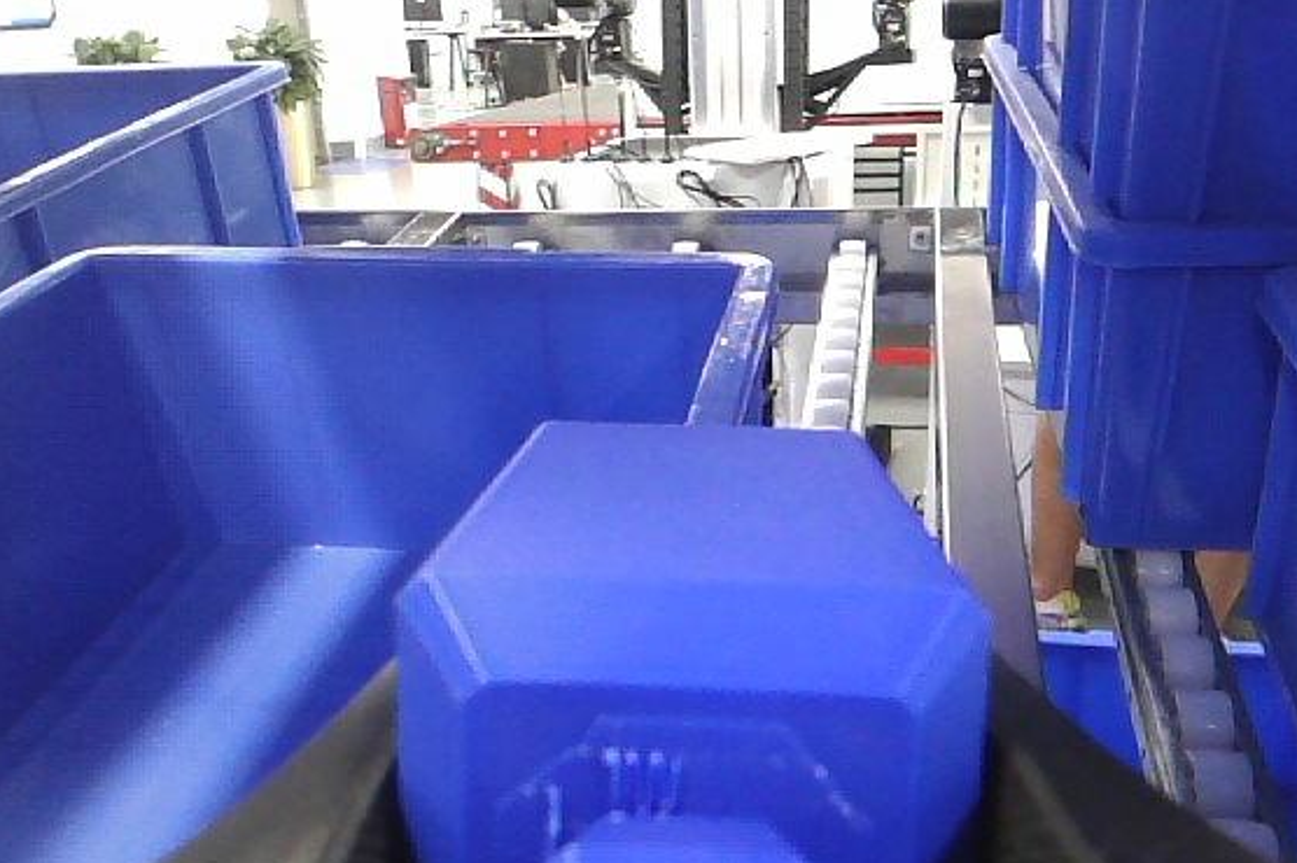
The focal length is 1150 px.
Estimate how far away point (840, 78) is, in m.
2.288
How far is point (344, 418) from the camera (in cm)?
59.4
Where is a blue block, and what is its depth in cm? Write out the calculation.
Position in the image: (675, 623)
Endpoints: (402, 725), (983, 725)
Size in pixels = 983 - 402 = 581 px
True size ≈ 4.4 cm
Distance = focal length * true size / size in pixels = 1150 * 4.4 / 581 = 8.7 cm
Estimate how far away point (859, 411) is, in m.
0.804
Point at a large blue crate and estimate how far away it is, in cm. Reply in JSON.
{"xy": [208, 448], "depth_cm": 61.8}
